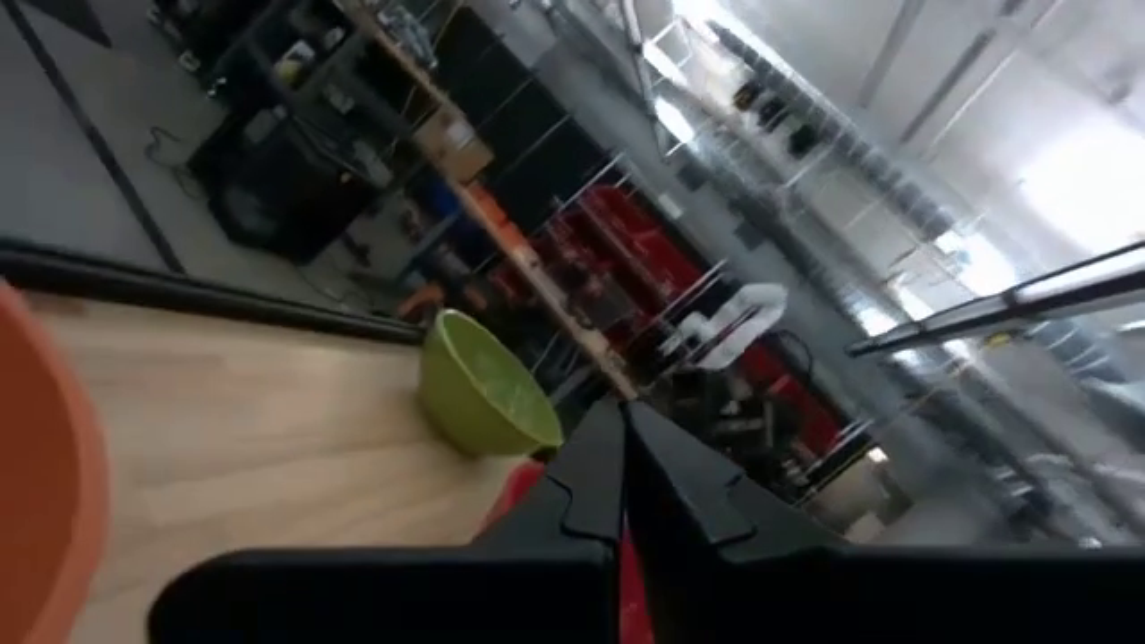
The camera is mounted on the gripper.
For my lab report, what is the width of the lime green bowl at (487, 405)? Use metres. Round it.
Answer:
Probably around 0.15 m.
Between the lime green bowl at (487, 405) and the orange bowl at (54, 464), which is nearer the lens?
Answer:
That's the orange bowl.
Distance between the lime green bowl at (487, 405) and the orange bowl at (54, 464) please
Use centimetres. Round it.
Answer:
About 39 cm apart.
